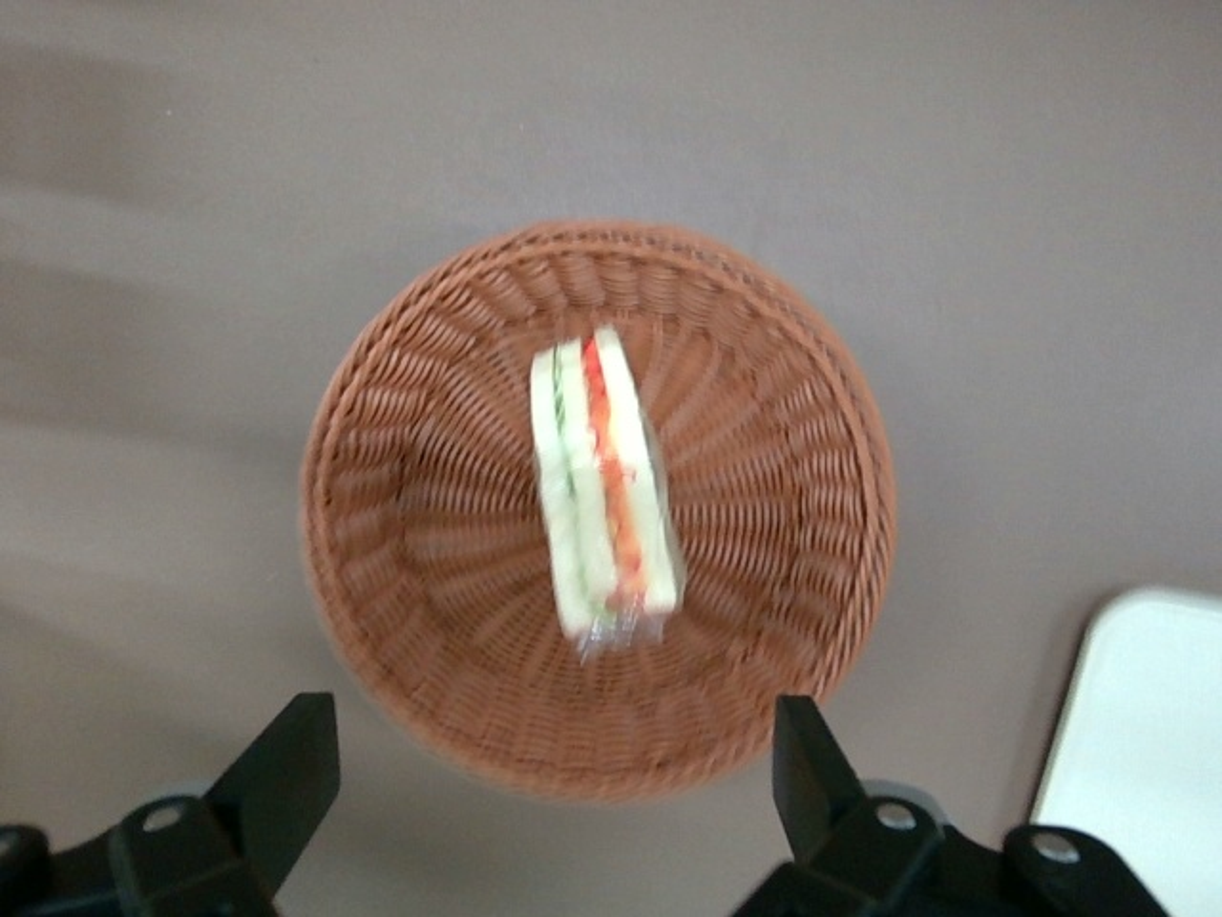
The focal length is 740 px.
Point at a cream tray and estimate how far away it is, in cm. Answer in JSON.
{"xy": [1150, 767], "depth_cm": 43.9}
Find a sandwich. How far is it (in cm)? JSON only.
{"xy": [606, 493], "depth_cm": 30.8}
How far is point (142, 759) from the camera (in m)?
0.441
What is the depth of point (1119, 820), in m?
0.445
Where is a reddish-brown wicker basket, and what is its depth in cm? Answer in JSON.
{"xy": [424, 537], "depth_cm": 40.8}
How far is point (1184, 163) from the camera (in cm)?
39.0
